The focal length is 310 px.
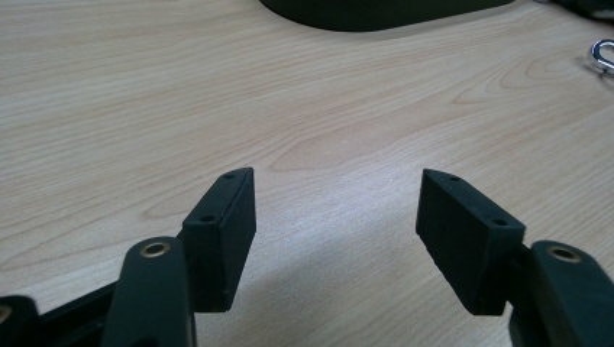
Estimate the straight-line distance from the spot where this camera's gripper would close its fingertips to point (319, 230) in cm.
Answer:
3.1

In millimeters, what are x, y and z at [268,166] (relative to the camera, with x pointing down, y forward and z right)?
(-3, 156, -18)

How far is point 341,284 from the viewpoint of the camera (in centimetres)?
12.3

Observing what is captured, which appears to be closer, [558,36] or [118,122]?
[118,122]

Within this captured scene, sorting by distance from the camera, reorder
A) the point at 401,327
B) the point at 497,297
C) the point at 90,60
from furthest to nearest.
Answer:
the point at 90,60 → the point at 401,327 → the point at 497,297

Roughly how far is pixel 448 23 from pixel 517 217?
19.4cm

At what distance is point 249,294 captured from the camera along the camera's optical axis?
11.7 cm

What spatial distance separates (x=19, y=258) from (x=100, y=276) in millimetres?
33

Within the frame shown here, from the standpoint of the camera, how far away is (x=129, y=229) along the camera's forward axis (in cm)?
12.9

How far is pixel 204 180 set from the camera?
14.8 centimetres

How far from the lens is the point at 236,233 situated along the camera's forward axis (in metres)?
0.079

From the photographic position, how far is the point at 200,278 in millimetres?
71

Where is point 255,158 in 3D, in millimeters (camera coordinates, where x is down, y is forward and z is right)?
(-7, 159, -25)

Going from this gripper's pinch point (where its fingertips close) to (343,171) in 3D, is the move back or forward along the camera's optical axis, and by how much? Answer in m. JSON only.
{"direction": "forward", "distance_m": 0.046}

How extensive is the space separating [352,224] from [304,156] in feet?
0.145

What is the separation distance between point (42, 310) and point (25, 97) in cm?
12.7

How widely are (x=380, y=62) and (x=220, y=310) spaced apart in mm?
199

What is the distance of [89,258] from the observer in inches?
4.74

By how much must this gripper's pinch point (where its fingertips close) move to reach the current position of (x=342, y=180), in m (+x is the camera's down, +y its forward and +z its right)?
(-0.003, 0.043, 0.008)

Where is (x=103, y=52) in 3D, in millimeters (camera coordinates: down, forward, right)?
(-78, 201, -131)

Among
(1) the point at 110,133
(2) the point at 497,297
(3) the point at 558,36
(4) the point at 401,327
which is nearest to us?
(2) the point at 497,297

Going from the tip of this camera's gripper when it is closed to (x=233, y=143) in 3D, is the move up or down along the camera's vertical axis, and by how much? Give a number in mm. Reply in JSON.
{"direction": "up", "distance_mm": 22}

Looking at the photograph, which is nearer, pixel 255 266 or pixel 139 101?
pixel 255 266

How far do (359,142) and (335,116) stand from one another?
0.93 inches

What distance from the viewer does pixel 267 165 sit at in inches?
6.17

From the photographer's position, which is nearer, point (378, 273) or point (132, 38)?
point (378, 273)

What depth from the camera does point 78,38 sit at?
0.686ft
